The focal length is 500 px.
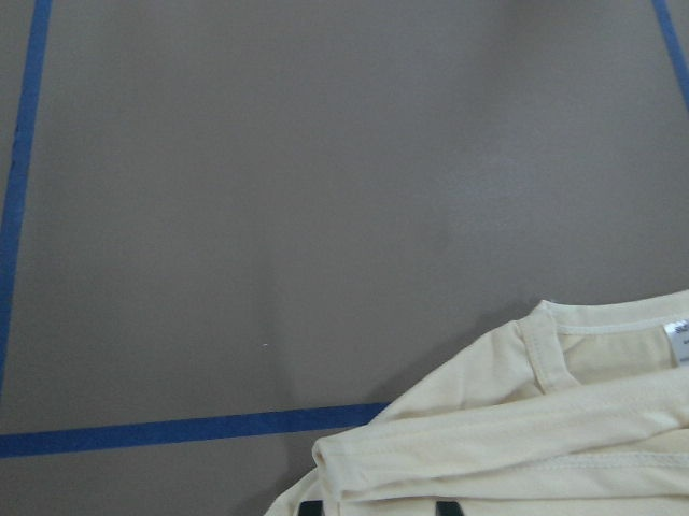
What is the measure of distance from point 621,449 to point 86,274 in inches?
10.85

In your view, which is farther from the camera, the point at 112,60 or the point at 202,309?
the point at 112,60

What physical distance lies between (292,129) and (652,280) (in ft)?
0.71

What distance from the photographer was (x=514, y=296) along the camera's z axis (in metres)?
0.27

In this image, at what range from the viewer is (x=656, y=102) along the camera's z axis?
1.027ft

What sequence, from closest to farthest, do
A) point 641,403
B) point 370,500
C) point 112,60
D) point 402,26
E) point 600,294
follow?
point 370,500 < point 641,403 < point 600,294 < point 112,60 < point 402,26

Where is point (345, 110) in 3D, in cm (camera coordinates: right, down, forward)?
(0.0, -8.8, 29.4)

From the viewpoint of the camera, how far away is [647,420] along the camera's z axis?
242mm

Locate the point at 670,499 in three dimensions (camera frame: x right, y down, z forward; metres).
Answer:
(0.153, 0.113, 0.234)

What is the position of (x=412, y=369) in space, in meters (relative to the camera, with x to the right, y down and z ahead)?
(0.034, 0.054, 0.250)

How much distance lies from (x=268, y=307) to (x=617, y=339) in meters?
0.18

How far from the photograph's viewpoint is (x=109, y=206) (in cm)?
26.3

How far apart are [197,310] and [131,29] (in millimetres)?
179

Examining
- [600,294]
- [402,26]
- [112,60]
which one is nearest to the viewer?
[600,294]

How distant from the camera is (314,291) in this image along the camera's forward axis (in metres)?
0.26

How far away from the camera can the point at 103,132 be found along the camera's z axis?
27.7 cm

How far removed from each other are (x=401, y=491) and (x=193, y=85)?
243 mm

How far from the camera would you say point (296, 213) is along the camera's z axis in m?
0.27

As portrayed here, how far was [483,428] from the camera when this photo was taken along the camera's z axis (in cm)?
23.3

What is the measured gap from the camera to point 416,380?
0.817 ft

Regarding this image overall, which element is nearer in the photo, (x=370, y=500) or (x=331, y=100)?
(x=370, y=500)

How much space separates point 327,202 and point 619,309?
0.17m
